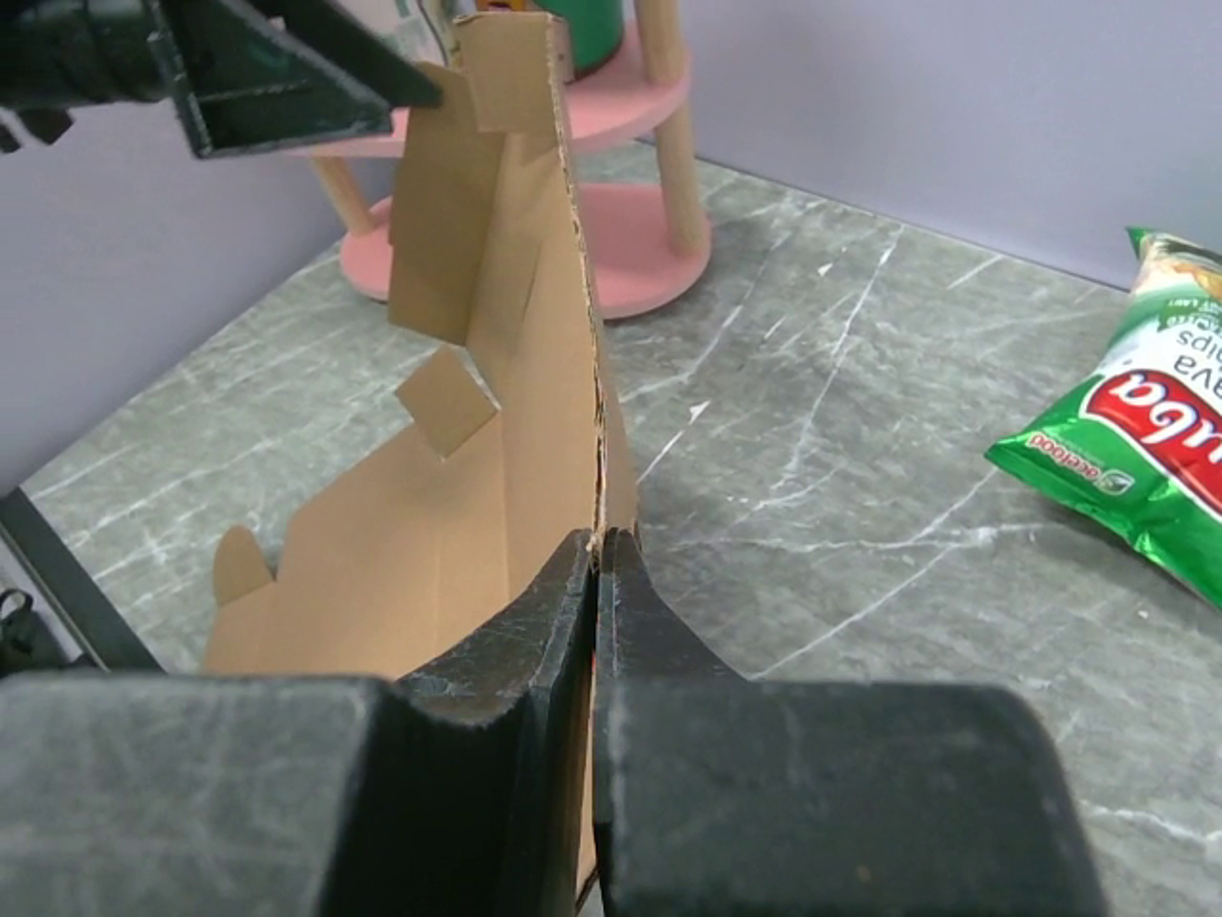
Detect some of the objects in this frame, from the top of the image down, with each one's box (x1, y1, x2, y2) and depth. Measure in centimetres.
pink tiered shelf: [306, 0, 710, 319]; 71.4 cm
green chip bag: [985, 229, 1222, 606]; 43.2 cm

